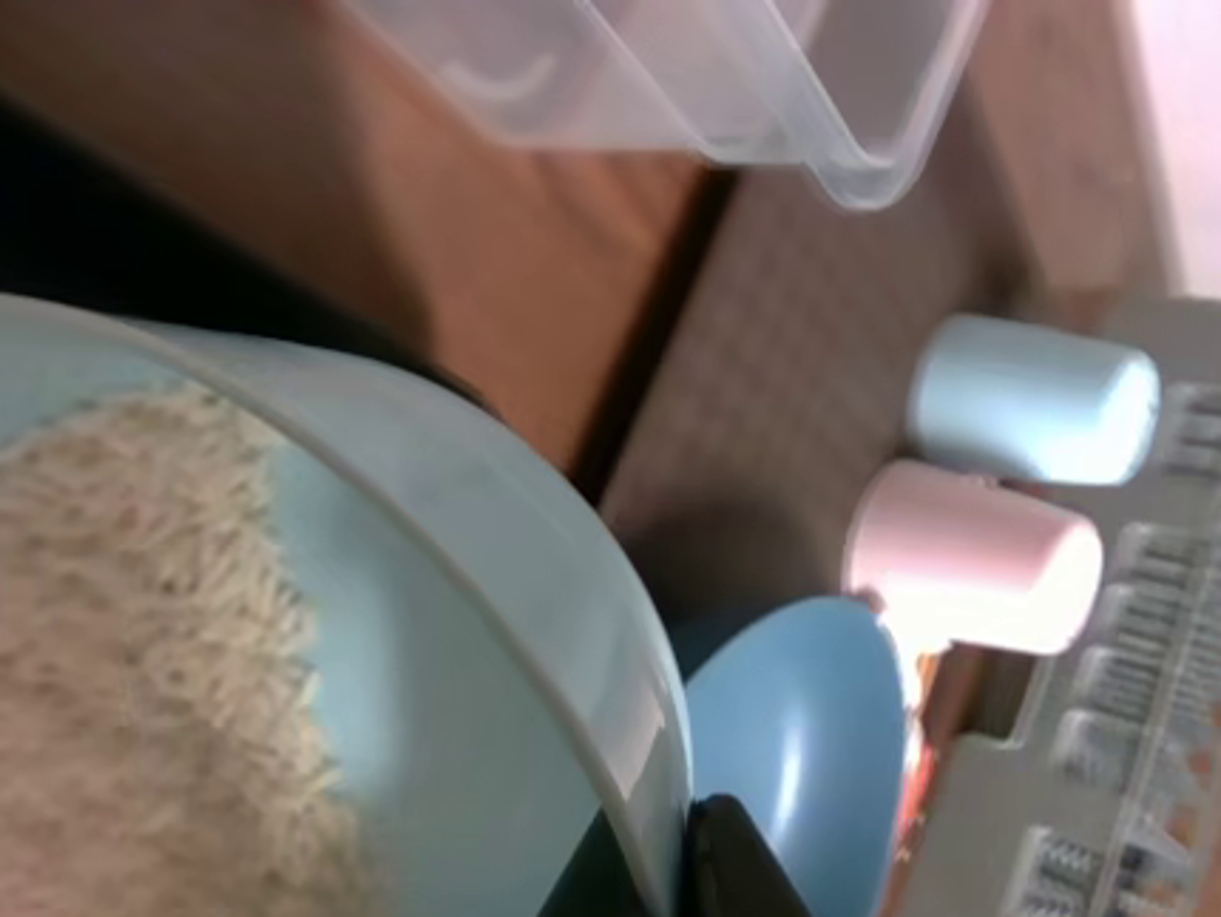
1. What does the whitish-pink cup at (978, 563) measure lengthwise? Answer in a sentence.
The longest visible dimension of the whitish-pink cup at (978, 563) is 0.102 m.
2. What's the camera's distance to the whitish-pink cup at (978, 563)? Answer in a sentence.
In this image, the depth of the whitish-pink cup at (978, 563) is roughly 0.366 m.
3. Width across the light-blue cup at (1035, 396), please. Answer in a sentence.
The breadth of the light-blue cup at (1035, 396) is about 0.064 m.
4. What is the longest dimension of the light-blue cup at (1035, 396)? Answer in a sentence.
The longest visible dimension of the light-blue cup at (1035, 396) is 0.102 m.
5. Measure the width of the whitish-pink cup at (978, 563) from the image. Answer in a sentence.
Side to side, the width of the whitish-pink cup at (978, 563) is about 0.065 m.
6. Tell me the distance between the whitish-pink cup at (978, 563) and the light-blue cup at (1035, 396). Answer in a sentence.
Going straight from the whitish-pink cup at (978, 563) to the light-blue cup at (1035, 396) covers 0.076 m.
